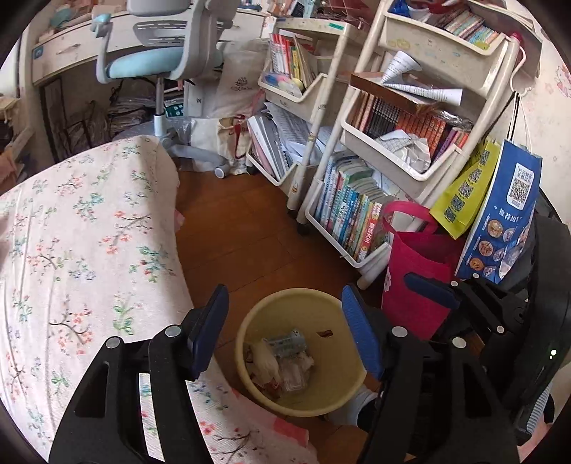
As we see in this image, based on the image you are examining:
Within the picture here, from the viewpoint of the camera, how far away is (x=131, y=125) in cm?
93.8

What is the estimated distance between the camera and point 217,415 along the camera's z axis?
92 mm

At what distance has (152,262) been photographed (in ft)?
0.50

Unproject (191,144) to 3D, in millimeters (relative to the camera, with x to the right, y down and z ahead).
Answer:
(-390, -368, 816)

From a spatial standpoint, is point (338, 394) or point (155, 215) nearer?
point (155, 215)

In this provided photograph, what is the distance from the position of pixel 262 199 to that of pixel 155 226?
707mm

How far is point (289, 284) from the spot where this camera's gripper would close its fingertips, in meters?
0.54

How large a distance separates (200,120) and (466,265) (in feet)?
3.12

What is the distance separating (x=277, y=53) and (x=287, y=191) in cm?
50.6

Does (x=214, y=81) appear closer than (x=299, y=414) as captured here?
No

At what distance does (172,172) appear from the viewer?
1.025 ft

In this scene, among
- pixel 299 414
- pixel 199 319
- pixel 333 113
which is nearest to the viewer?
pixel 199 319

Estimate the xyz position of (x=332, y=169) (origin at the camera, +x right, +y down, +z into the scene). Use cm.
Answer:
(13.9, -18.1, 60.4)

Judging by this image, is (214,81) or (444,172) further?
(214,81)

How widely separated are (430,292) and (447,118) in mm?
392

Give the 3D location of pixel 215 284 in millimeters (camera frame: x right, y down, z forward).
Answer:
(-197, 151, 601)

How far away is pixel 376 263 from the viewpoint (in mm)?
571

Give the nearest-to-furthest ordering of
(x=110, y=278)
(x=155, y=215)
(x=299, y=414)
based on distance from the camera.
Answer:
1. (x=110, y=278)
2. (x=155, y=215)
3. (x=299, y=414)

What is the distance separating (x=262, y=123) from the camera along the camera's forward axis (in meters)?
0.72

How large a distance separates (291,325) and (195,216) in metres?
0.53

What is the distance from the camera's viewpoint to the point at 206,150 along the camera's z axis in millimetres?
840

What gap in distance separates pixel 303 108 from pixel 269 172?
0.28 meters

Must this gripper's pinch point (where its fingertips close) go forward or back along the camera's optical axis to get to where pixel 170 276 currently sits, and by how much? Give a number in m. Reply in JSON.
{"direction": "forward", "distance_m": 0.023}

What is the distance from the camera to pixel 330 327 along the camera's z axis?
400 millimetres

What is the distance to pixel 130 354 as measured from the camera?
0.203 ft

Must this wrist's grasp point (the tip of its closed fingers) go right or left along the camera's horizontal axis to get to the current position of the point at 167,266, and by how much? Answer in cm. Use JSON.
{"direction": "left", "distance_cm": 9.4}

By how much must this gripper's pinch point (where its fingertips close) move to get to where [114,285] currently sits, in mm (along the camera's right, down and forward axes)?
(-132, 7, 0)
